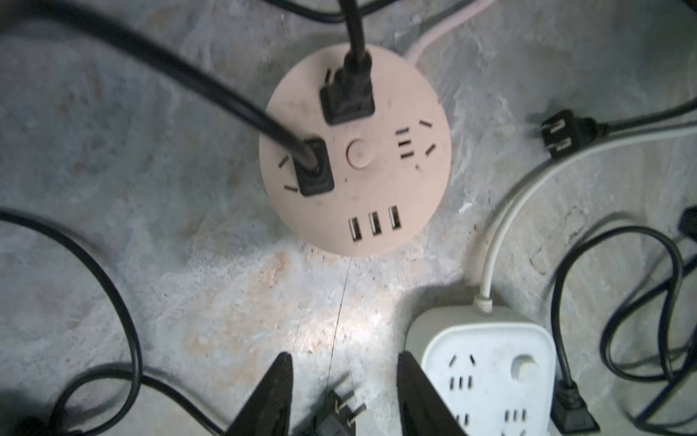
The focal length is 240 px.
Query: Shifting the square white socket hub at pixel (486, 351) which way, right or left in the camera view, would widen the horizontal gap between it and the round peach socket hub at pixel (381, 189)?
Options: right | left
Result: right
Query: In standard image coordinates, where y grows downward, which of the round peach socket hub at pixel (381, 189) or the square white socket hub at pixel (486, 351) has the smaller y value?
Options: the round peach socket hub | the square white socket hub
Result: the round peach socket hub
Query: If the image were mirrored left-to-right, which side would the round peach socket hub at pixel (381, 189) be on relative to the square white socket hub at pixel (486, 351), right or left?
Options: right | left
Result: right
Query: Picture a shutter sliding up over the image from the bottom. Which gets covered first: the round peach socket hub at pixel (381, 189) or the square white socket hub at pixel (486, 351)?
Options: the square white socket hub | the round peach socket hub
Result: the square white socket hub
